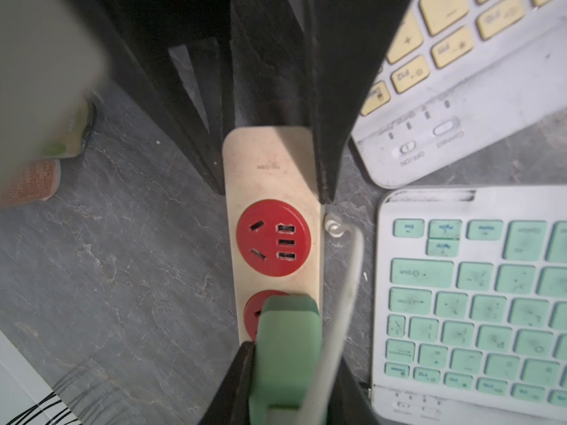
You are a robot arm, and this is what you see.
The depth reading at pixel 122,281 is 20.3 centimetres.
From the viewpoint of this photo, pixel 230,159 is 10.7 centimetres away.
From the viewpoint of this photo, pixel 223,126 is 11.1 centimetres away.
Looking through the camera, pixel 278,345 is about 8.5 centimetres away.
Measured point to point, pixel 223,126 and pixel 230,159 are 1.6 centimetres apart.
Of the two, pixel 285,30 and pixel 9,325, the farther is pixel 9,325.
